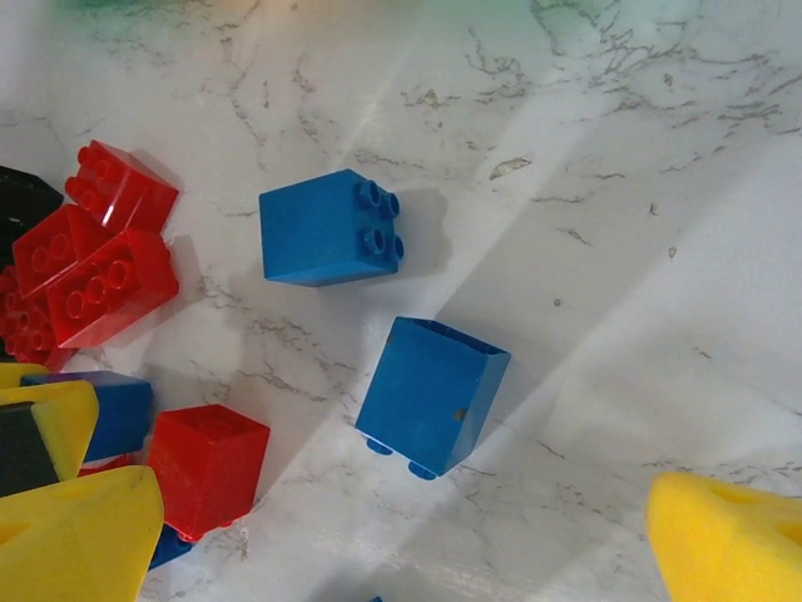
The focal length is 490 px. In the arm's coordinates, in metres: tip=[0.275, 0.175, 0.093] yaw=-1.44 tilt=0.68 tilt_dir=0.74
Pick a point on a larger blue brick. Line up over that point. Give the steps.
Larger blue brick: pixel (123, 395)
Going straight down, the gripper lands at: (505, 436)
Error right in the image: about -0.166 m
Error up in the image: about 0.010 m
Image right, in the arm's axes = (cos(yaw), sin(yaw)) = (cos(-1.44), sin(-1.44)) = (0.130, -0.991)
Image up, in the arm's axes = (-sin(yaw), cos(yaw)) = (0.991, 0.130)
Move = error right * image right + error up * image up = -0.166 * (0.130, -0.991) + 0.010 * (0.991, 0.130) = (-0.012, 0.166) m
Goal = tip + move = (0.275, 0.175) + (-0.012, 0.166) = (0.263, 0.341) m
Length of the move = sqrt((-0.012)^2 + 0.166^2) = 0.166 m
Lined up before the move (within 0.02 m)? 0.166 >= 0.02, so no
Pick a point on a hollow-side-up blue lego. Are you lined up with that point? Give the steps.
Hollow-side-up blue lego: pixel (439, 376)
Going straight down, the gripper lands at: (505, 436)
Error right in the image: about -0.011 m
Error up in the image: about 0.021 m
Image right, in the arm's axes = (cos(yaw), sin(yaw)) = (cos(-1.44), sin(-1.44)) = (0.130, -0.991)
Image up, in the arm's axes = (-sin(yaw), cos(yaw)) = (0.991, 0.130)
Move = error right * image right + error up * image up = -0.011 * (0.130, -0.991) + 0.021 * (0.991, 0.130) = (0.019, 0.014) m
Goal = tip + move = (0.275, 0.175) + (0.019, 0.014) = (0.294, 0.189) m
Length of the move = sqrt(0.019^2 + 0.014^2) = 0.024 m
Lined up (within 0.02 m)? 0.024 >= 0.02, so no
